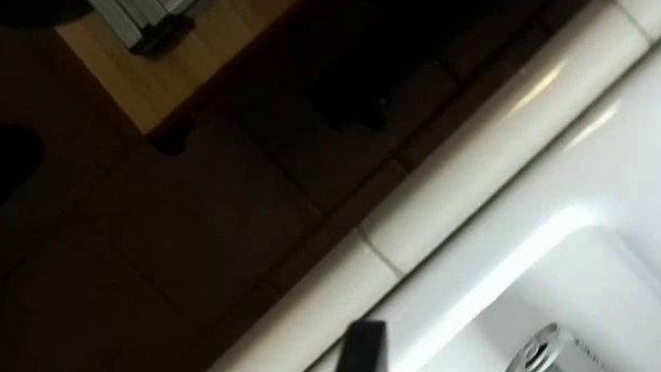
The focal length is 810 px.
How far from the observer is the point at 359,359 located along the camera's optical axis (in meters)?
0.14

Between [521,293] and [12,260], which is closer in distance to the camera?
[521,293]

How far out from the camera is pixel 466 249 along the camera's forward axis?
1.186 feet

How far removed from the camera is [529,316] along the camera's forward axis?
42.2cm

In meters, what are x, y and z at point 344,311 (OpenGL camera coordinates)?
(0.007, -0.059, -0.377)

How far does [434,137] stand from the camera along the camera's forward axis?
51.55 inches

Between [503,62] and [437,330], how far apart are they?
98.0 centimetres

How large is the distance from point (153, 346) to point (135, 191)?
0.871ft

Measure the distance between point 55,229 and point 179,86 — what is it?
0.93m

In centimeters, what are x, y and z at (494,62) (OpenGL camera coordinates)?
(26.3, 19.8, -128.7)

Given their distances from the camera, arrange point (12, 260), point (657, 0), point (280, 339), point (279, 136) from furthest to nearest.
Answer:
point (12, 260)
point (279, 136)
point (280, 339)
point (657, 0)

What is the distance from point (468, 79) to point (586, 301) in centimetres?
91.7

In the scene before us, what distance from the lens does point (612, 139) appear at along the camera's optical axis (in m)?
0.35

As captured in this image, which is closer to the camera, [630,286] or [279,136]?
[630,286]

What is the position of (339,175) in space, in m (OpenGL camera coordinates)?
(0.018, 0.017, -1.339)

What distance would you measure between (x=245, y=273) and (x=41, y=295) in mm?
358

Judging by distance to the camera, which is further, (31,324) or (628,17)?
(31,324)

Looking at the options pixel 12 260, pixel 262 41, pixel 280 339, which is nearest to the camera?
pixel 280 339

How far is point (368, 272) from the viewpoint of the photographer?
1.225 ft

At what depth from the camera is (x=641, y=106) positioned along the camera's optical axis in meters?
0.34

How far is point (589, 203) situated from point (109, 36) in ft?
1.23

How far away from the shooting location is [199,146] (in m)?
1.38

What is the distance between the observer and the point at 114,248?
1.42 meters
